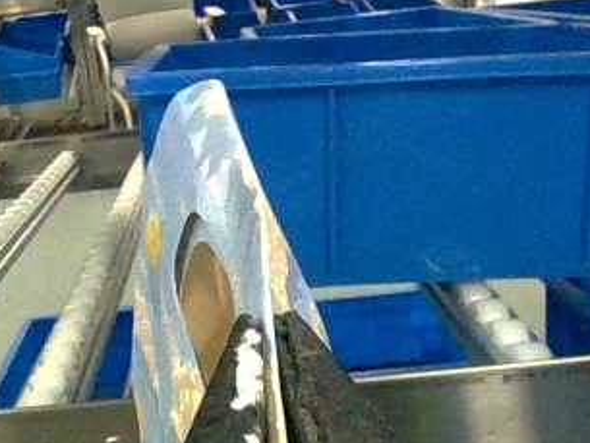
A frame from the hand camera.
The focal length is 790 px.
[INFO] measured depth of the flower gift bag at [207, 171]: 0.14 m
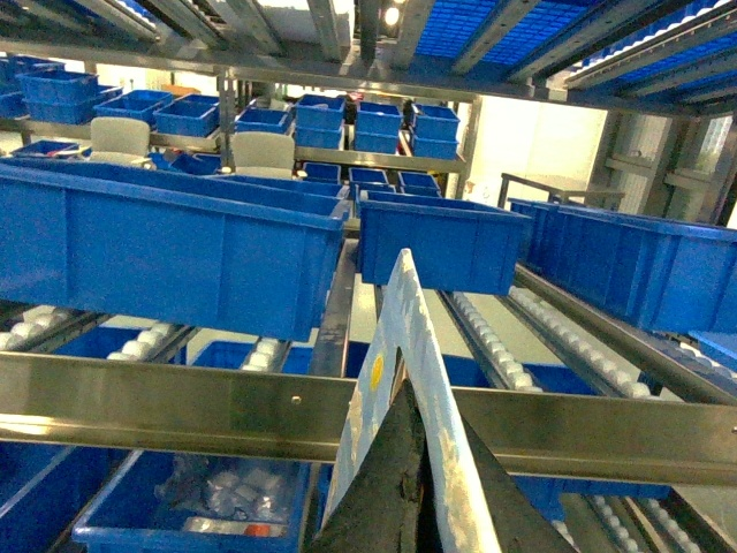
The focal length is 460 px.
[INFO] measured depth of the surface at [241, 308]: 0.60 m
